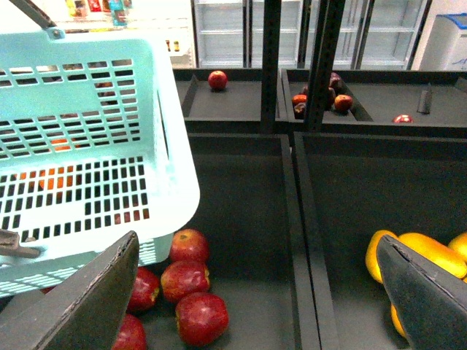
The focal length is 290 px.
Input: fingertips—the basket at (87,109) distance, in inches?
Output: 15.4
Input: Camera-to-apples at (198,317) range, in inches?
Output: 17.0
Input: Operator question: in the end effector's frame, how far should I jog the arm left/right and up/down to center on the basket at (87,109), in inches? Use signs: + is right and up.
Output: [-8.5, -2.0]
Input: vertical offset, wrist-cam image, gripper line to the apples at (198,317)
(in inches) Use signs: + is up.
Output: -12.9
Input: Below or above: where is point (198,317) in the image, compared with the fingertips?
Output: below
